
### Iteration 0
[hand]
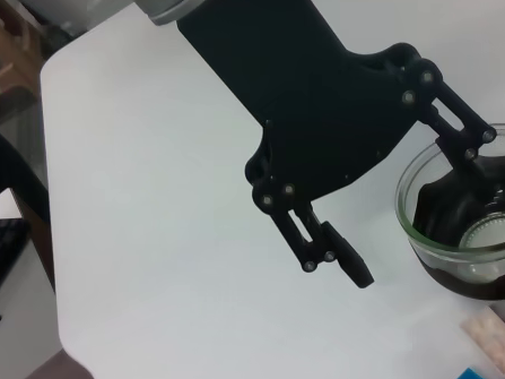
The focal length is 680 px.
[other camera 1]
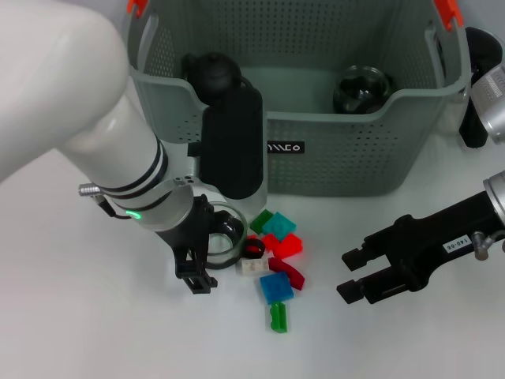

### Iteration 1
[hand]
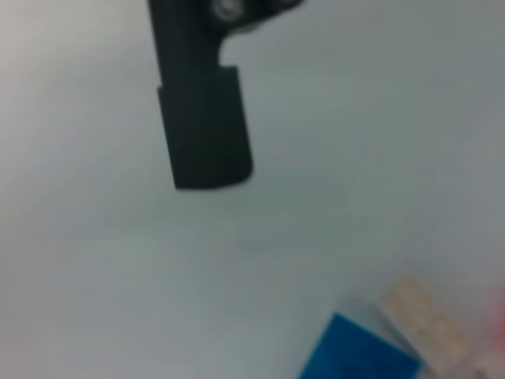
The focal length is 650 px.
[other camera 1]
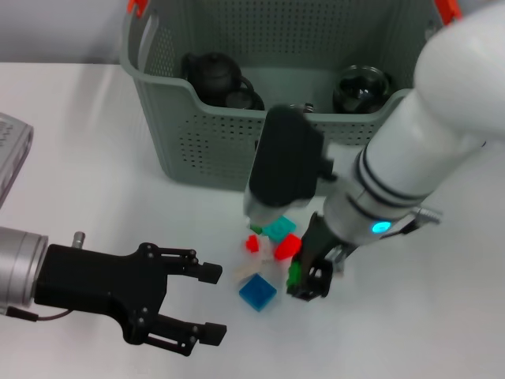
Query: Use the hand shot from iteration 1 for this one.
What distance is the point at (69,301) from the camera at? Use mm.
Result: 227
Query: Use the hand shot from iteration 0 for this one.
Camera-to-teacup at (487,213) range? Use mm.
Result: 347
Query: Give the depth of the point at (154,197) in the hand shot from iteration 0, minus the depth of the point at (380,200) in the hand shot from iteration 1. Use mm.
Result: 261
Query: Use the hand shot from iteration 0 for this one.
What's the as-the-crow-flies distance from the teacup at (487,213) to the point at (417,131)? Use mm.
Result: 84
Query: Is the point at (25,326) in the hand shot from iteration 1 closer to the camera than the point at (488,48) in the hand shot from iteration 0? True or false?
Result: true
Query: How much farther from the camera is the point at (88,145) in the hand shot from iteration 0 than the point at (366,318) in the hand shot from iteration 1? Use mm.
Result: 362
